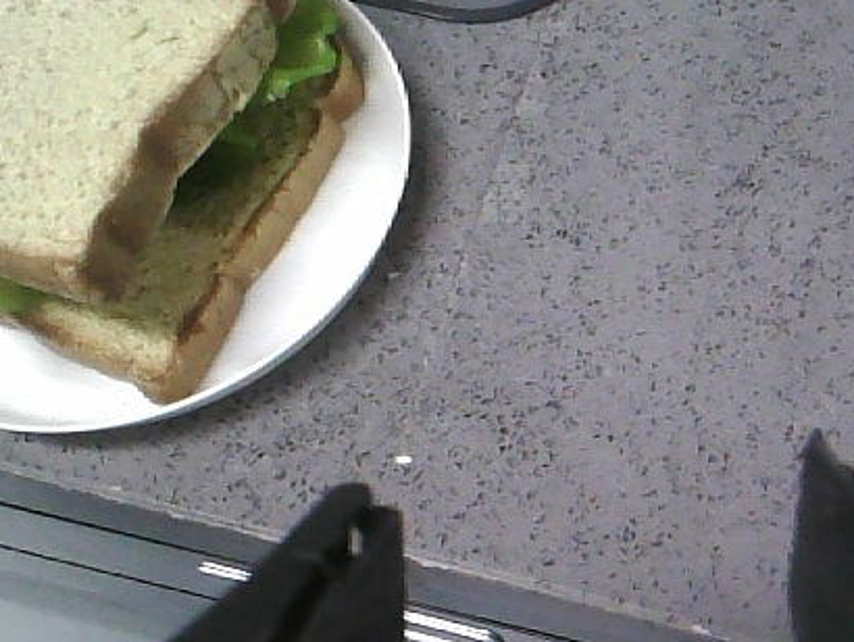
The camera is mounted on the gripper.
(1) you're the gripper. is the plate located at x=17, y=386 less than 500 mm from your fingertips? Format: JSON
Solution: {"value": true}
